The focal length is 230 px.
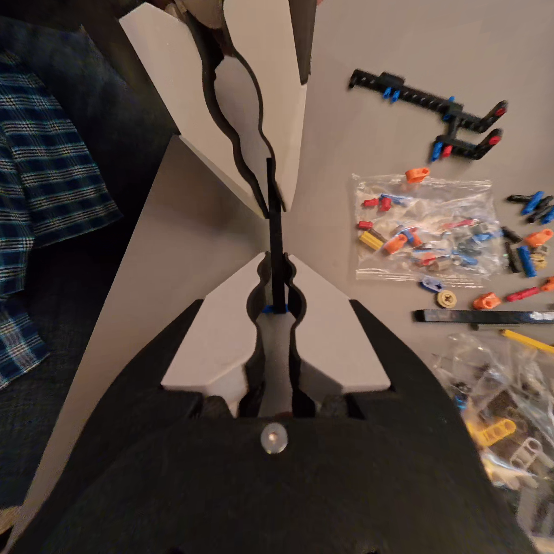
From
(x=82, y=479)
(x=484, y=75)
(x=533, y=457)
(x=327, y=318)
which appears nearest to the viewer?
(x=82, y=479)

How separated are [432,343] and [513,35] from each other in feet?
1.10

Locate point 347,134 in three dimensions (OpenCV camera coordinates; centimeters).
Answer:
(6.1, -12.4, 20.1)

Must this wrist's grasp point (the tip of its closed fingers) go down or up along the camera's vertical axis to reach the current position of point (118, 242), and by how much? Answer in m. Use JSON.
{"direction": "up", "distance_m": 0.024}

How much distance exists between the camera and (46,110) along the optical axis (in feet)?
0.70

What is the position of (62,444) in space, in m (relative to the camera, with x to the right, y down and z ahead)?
(-0.125, 0.097, 0.135)

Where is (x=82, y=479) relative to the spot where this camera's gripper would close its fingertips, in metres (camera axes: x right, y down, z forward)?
(-0.039, 0.055, -0.106)

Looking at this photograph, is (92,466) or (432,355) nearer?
(92,466)

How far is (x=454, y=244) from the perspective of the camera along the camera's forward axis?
0.18m

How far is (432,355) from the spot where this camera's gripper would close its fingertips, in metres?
0.12

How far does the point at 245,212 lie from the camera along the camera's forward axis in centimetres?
17.9

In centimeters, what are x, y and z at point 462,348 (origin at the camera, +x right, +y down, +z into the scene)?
(12.6, 4.8, 15.8)

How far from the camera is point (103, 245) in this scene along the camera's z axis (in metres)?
0.25

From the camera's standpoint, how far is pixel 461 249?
0.17m

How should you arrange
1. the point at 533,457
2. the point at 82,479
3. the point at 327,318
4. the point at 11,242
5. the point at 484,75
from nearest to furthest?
the point at 82,479, the point at 327,318, the point at 533,457, the point at 11,242, the point at 484,75

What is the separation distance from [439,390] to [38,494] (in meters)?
0.21

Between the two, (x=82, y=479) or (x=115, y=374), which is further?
(x=115, y=374)

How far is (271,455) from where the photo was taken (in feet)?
0.15

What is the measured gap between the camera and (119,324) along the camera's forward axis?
154 millimetres

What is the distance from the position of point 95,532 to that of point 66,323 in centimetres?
22.4

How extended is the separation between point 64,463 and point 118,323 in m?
0.08

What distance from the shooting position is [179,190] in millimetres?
182

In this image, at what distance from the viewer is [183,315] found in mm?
86

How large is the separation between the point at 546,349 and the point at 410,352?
0.17m

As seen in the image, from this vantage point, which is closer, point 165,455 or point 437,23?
point 165,455

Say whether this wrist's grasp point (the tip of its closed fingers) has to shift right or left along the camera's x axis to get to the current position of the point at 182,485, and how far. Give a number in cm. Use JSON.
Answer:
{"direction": "left", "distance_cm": 1.8}

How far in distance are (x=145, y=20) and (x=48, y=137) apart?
0.690ft
